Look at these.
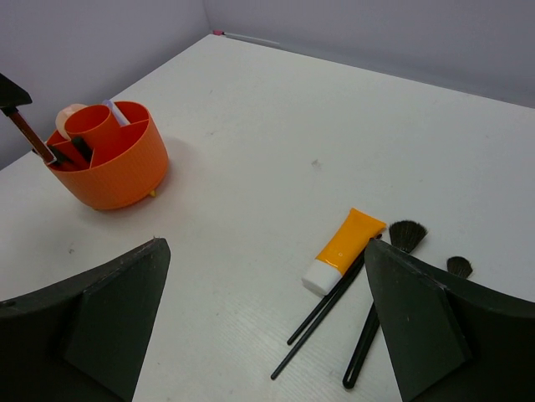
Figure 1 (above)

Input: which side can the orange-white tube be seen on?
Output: right
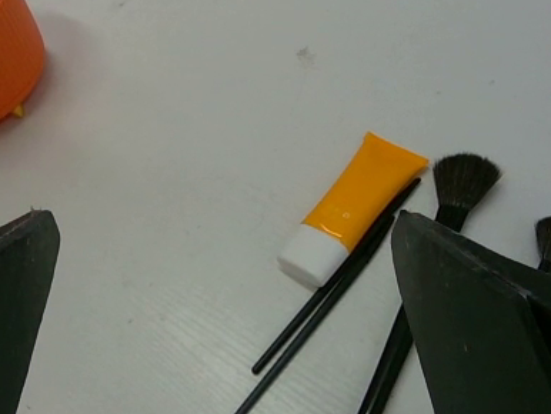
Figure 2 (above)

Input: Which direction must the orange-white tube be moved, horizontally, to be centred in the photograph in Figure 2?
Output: left
